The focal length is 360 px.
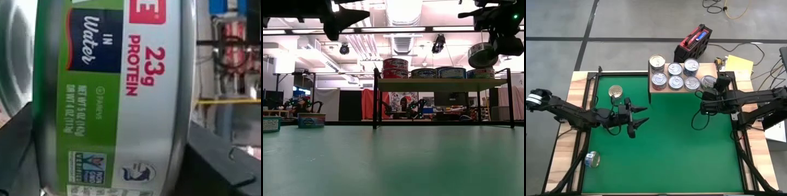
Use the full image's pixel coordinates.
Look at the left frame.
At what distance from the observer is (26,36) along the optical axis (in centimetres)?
13.5

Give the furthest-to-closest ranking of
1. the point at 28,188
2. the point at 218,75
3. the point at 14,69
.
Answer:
the point at 218,75 > the point at 14,69 > the point at 28,188

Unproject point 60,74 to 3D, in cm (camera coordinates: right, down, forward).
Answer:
(-1.5, -0.5, 7.6)

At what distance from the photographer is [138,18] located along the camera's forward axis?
0.076 metres

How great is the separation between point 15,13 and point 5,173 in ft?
0.272

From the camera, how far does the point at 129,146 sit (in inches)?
3.24

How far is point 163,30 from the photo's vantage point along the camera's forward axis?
3.03 inches

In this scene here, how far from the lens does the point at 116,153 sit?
0.274ft

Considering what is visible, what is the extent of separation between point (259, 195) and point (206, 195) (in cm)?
1.2

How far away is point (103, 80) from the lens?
0.249 ft

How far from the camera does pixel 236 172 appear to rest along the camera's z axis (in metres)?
0.071

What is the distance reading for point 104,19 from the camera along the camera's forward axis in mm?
75

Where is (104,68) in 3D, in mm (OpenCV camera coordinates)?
(-6, -6, 75)

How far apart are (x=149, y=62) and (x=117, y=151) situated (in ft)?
0.071

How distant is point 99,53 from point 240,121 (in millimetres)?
4159

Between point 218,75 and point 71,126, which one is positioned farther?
point 218,75

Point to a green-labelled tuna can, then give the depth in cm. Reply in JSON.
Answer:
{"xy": [115, 62], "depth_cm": 7.6}

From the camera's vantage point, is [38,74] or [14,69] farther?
[14,69]
